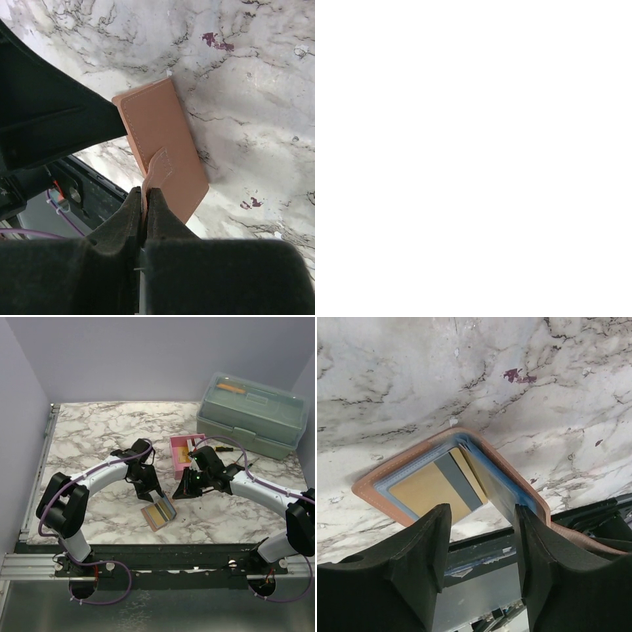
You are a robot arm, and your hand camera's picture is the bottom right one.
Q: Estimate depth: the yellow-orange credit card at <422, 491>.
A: Around 18.9 centimetres.
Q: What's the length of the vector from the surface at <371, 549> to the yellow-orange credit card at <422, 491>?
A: Around 10.3 centimetres.
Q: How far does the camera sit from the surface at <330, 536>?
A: Around 20.9 centimetres.
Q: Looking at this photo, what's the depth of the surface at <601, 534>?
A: Around 46.5 centimetres.
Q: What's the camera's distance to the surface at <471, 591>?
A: Around 50.7 centimetres.
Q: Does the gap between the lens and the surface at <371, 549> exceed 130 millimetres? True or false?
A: False.
